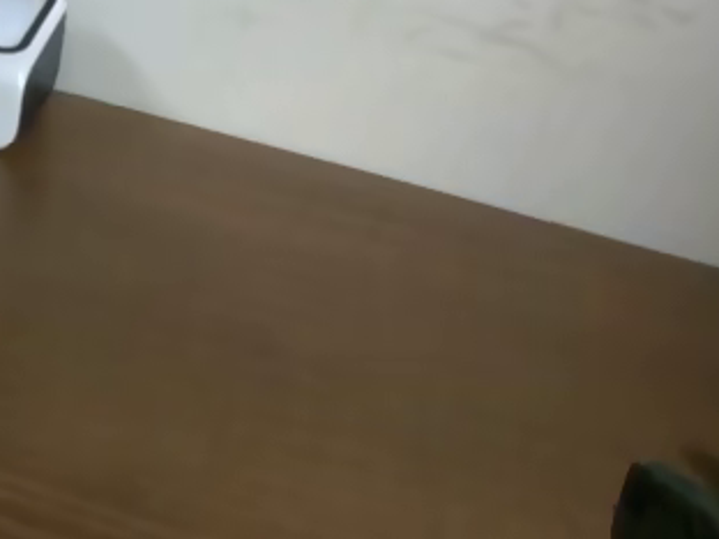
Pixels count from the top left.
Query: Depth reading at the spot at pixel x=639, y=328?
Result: 54.5 centimetres.
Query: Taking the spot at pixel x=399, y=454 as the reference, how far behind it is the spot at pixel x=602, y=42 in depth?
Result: 22.4 centimetres.
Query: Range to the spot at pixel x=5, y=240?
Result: 40.4 centimetres.
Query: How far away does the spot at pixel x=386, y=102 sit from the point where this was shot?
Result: 61.0 centimetres.
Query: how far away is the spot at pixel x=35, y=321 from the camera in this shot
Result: 35.7 centimetres.
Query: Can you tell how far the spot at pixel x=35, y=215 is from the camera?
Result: 43.2 centimetres.
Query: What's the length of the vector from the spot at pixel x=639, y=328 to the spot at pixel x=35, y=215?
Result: 40.7 centimetres.
